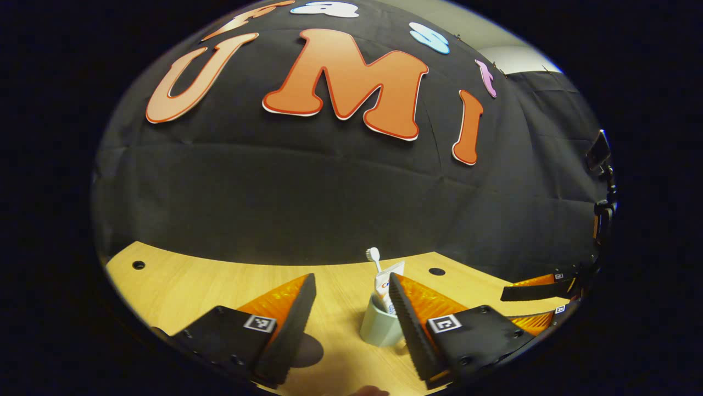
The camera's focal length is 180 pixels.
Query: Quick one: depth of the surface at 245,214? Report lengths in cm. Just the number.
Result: 33.5
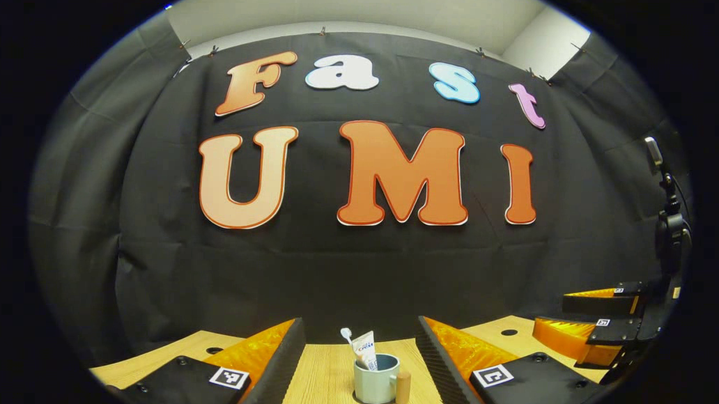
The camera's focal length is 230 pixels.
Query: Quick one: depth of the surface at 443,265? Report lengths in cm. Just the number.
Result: 57.1
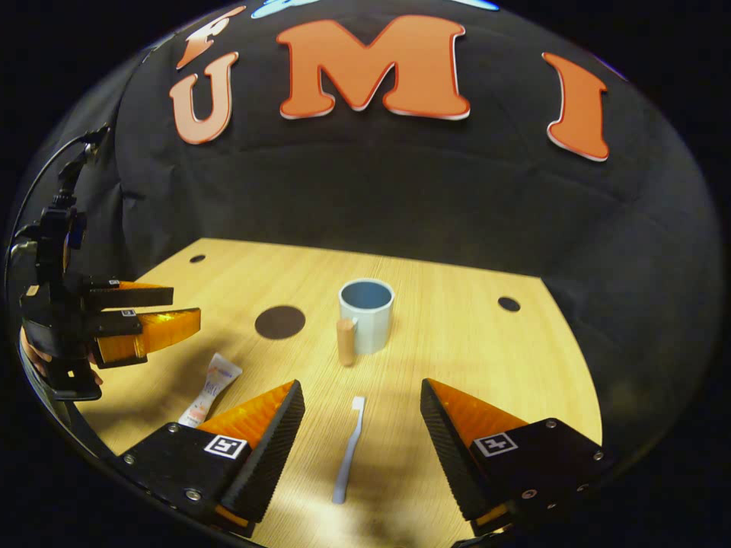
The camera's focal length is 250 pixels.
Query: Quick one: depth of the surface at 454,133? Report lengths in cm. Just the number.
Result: 36.8
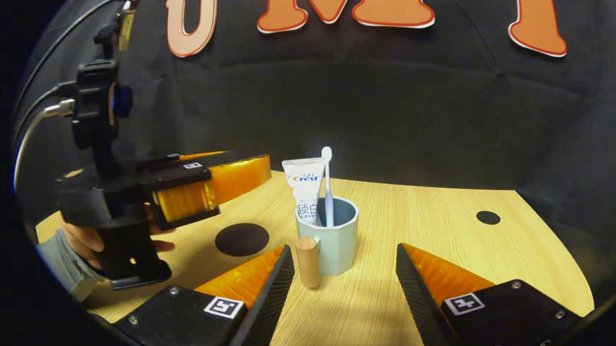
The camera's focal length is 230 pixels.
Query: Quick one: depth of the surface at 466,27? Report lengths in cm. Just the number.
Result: 23.6
